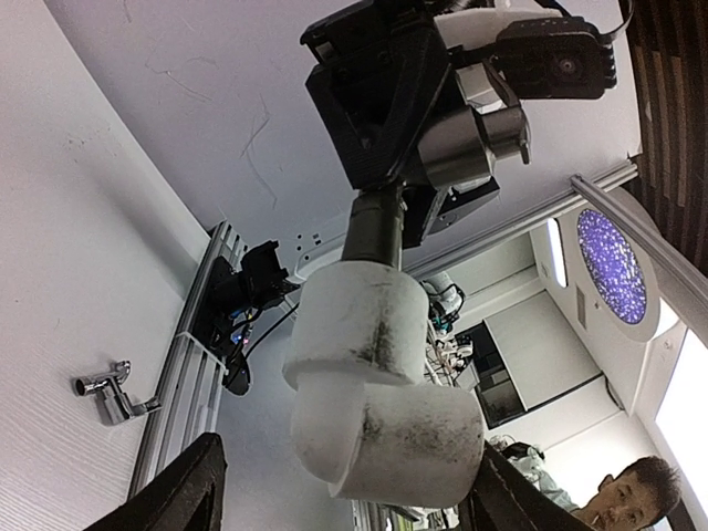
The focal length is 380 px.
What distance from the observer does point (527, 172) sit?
2.311 ft

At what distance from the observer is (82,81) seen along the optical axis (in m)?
0.473

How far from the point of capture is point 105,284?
15.81 inches

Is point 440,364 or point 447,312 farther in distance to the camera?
point 440,364

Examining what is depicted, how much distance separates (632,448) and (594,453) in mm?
482

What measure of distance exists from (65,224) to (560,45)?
1.630ft

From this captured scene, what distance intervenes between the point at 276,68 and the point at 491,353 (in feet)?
17.348

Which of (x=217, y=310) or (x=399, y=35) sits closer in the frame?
(x=399, y=35)

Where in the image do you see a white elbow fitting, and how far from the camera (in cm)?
(376, 386), 8.2 cm

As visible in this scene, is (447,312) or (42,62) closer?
(42,62)

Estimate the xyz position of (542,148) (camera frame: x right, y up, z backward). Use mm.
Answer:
(405, 225, -676)

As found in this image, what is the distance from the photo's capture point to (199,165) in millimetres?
651

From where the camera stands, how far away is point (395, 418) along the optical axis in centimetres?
7.6

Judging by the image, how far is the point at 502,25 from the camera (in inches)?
5.63

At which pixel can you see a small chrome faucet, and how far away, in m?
(110, 393), 0.324 m

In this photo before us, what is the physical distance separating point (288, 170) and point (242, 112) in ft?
0.455

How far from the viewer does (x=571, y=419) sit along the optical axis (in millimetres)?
3872

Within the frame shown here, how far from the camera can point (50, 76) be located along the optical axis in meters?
0.399

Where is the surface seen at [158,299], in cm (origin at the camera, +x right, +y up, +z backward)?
(-26.2, -5.7, -48.8)
